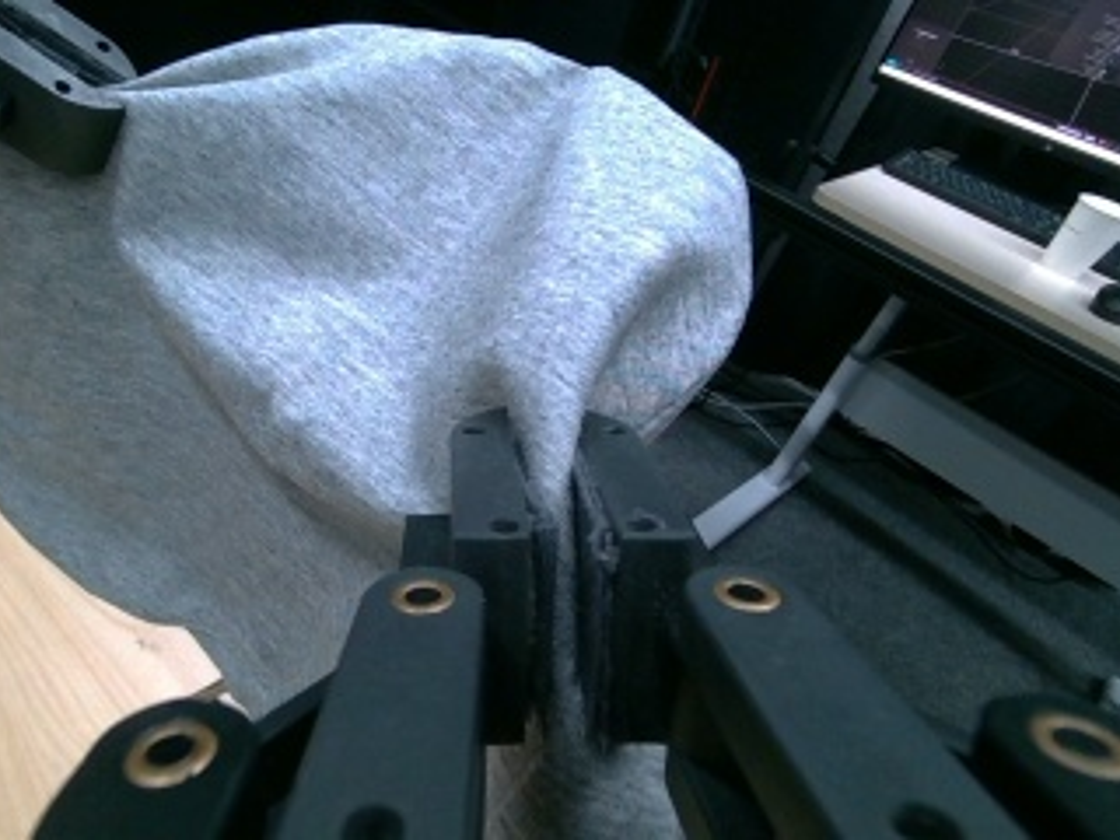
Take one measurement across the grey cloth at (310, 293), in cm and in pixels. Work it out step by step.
Real size ≈ 18.7 cm
Endpoints: (2, 503), (621, 82)
Size in pixels = √((621 - 2)² + (503 - 82)²) = 749 px
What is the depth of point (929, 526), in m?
1.812
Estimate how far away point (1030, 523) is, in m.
1.453
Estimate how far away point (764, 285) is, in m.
1.987
